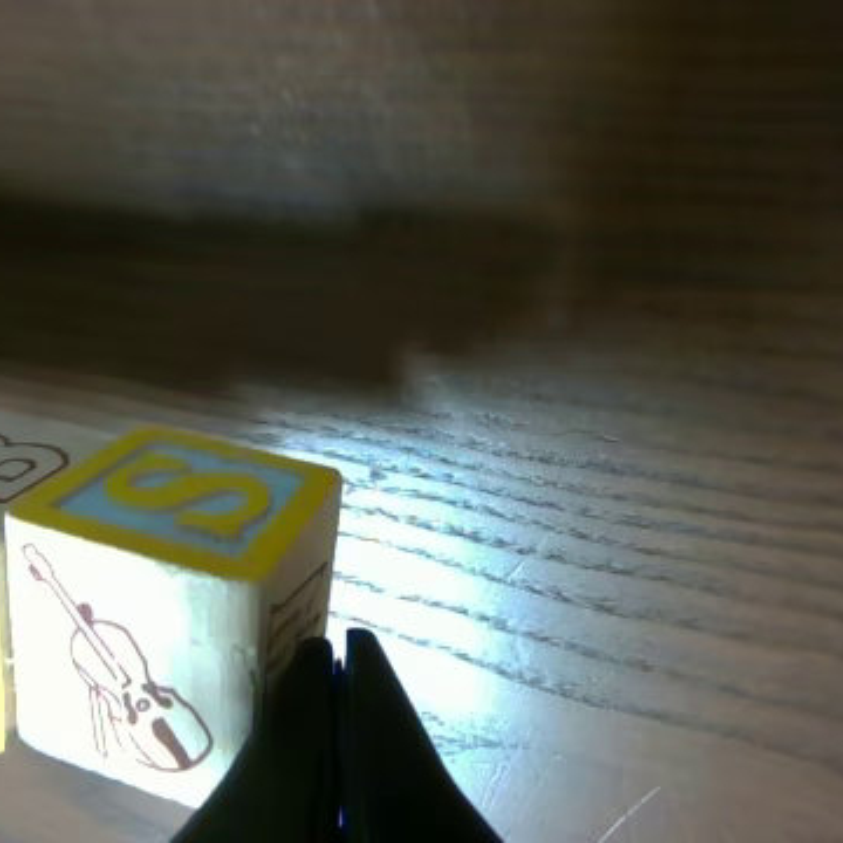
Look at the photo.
Tell me the width of the violin block at pixel 169,542 in the real world. In centimetres, please. Leave out the unit.
=> 3.3
